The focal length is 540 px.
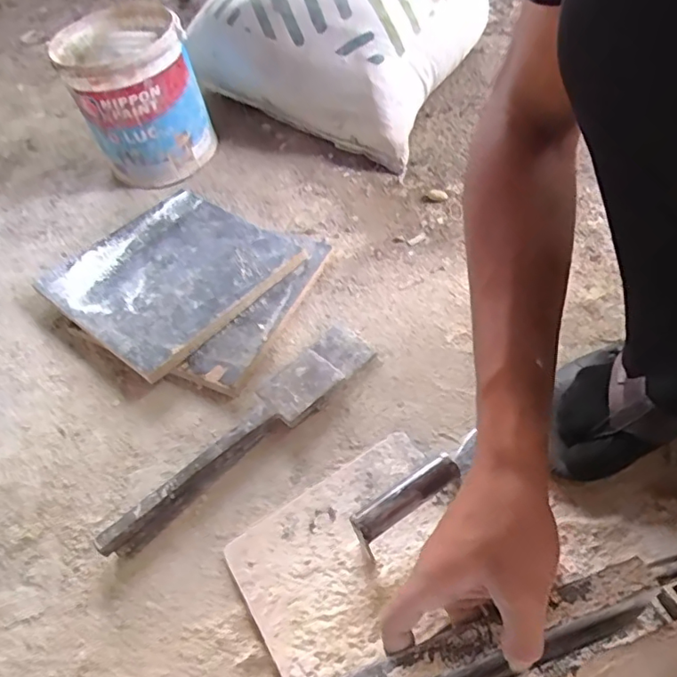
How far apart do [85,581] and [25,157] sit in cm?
70.1

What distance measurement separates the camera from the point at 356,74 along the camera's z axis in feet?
2.57

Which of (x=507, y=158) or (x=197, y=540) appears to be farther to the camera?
(x=197, y=540)

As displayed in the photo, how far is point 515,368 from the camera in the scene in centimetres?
32.2

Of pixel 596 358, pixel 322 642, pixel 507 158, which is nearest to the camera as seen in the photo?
pixel 507 158

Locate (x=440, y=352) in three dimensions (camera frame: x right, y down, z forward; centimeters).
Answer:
(11.3, 1.6, 60.1)

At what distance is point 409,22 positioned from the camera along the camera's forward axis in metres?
0.78

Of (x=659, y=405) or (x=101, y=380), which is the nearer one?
(x=659, y=405)

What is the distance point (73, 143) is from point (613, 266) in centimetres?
86.8

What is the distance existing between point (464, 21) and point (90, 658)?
95.7 cm

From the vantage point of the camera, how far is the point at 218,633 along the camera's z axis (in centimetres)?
45.1

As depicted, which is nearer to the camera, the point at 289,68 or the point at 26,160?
the point at 289,68

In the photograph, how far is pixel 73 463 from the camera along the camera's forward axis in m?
0.54

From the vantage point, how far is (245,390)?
0.59 meters

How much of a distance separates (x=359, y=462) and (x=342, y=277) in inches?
10.21

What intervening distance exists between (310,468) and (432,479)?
141 millimetres

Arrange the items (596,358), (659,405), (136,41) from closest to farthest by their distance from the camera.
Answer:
(659,405)
(596,358)
(136,41)

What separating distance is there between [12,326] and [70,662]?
409mm

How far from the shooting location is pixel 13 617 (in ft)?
1.53

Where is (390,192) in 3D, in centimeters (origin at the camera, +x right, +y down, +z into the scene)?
(7.6, -21.3, 79.9)

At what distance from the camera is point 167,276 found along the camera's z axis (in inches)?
26.42

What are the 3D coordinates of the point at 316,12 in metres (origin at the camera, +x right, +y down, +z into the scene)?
(-0.032, -0.467, 0.786)

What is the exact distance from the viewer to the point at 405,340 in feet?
2.03
